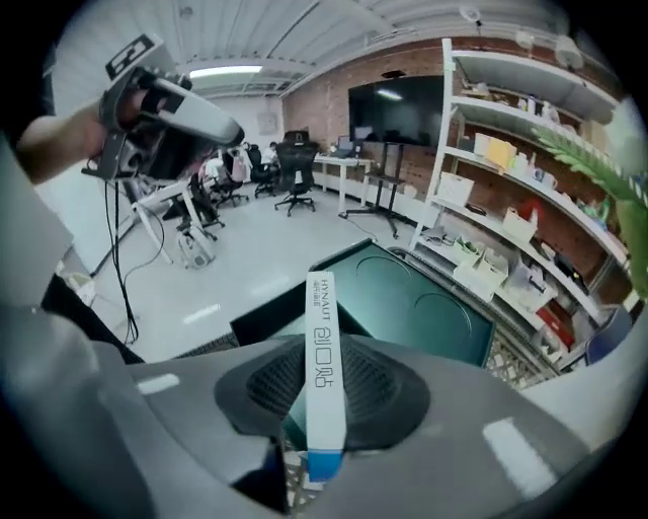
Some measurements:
What's the depth to the green lid located at column 415, row 304 in centimetres?
17.2
Which is closest to the camera between the spot at column 270, row 155 and the spot at column 259, row 240?
spot at column 259, row 240
I want to know how far the spot at column 221, row 278 is from the camera. (Unit: centimetres)
119.8
